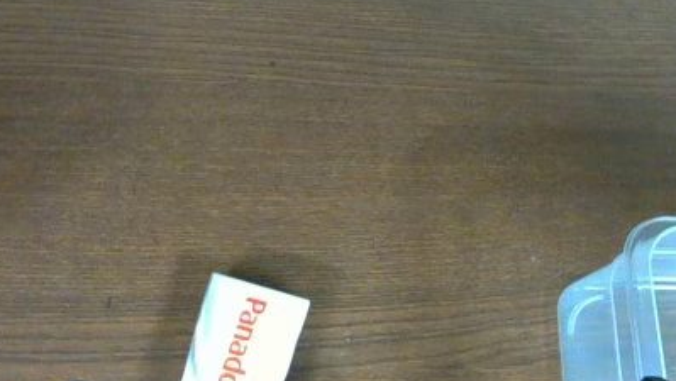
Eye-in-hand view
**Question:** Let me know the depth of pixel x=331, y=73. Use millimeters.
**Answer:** roughly 350 mm

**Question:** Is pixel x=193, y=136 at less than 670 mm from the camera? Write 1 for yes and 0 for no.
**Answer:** 1

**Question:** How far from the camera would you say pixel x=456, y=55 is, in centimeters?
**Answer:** roughly 36.0 cm

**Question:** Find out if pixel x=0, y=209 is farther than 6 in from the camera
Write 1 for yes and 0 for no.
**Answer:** 1

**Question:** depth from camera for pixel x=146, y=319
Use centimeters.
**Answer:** roughly 29.1 cm

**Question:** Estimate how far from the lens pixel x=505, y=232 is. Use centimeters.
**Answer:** roughly 31.8 cm

